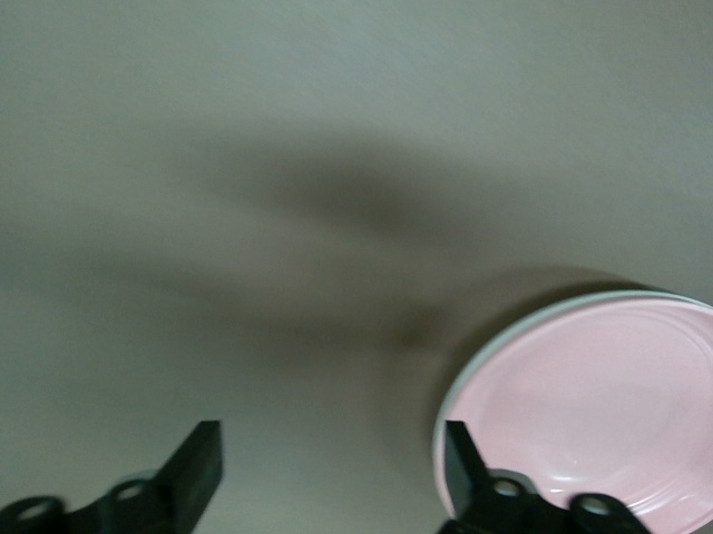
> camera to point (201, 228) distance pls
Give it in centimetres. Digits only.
23.0
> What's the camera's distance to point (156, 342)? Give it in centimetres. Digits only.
25.5
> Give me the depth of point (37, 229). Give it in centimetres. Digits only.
22.9
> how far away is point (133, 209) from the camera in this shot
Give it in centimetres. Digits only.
22.6
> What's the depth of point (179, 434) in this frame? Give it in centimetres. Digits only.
28.0
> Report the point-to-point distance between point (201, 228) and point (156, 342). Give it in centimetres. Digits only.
7.8
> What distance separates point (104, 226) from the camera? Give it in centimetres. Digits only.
22.9
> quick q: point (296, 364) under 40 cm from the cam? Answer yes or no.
Yes.
